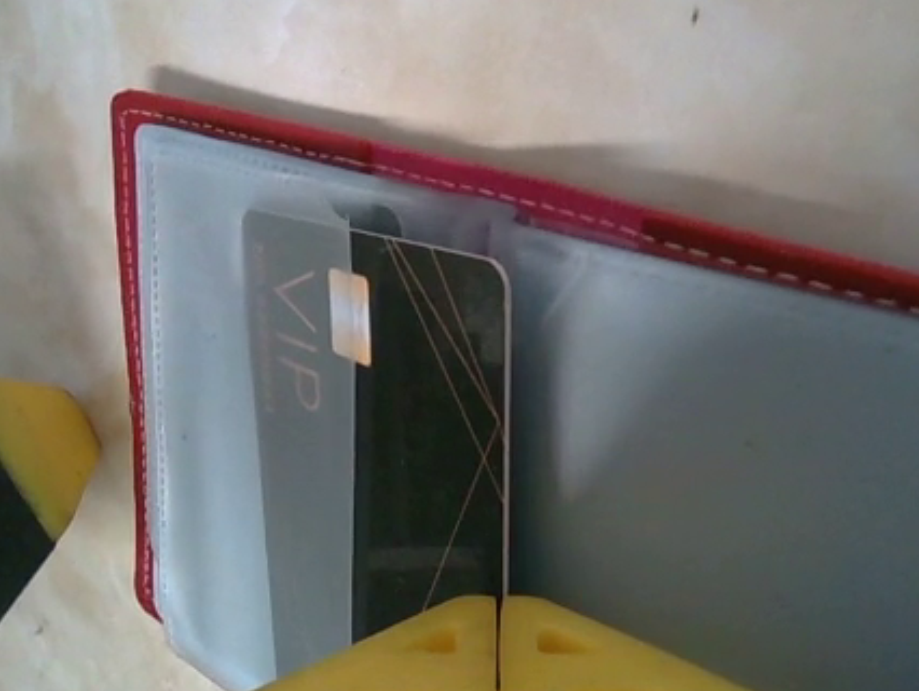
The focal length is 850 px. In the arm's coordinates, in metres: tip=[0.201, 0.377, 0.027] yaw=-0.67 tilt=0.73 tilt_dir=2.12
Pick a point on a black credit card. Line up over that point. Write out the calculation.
Black credit card: pixel (432, 419)
Spot straight below the gripper: (564, 599)
Error right in the picture ≈ -0.016 m
Error up in the picture ≈ 0.020 m
Picture right, in the arm's axes = (cos(yaw), sin(yaw)) = (cos(-0.67), sin(-0.67)) = (0.784, -0.621)
Picture up, in the arm's axes = (-sin(yaw), cos(yaw)) = (0.621, 0.784)
Move = error right * picture right + error up * picture up = -0.016 * (0.784, -0.621) + 0.020 * (0.621, 0.784) = (0.000, 0.026) m
Target = tip + move = (0.201, 0.377) + (0.000, 0.026) = (0.201, 0.403) m
Length of the move = sqrt(0.000^2 + 0.026^2) = 0.026 m
Lined up to begin with (within 0.02 m)? 0.026 >= 0.02, so no
